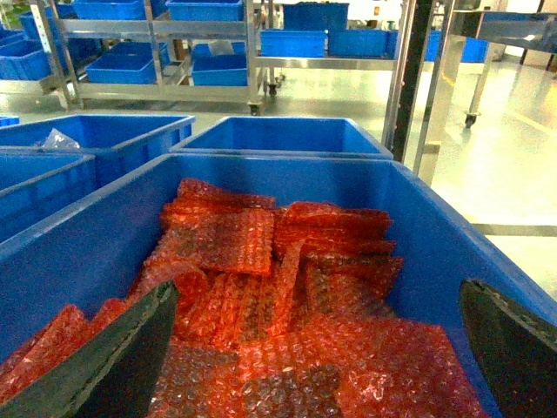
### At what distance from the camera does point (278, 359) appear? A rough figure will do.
10 inches

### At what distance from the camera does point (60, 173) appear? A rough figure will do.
18 inches

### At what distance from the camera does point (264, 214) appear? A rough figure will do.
18 inches

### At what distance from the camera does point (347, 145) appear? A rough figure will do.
34 inches

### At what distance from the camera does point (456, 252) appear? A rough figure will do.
11 inches

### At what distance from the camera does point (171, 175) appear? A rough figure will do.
20 inches

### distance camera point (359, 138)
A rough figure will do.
29 inches

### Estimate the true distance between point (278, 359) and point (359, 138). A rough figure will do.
23 inches

